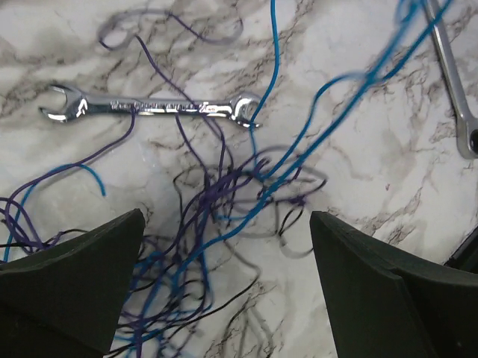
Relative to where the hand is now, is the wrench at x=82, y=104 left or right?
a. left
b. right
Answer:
a. left
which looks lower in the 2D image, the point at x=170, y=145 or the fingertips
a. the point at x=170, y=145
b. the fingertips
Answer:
b. the fingertips
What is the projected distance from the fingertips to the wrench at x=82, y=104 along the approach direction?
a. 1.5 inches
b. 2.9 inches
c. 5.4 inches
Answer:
b. 2.9 inches
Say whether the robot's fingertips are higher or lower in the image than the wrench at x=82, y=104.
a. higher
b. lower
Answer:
b. lower
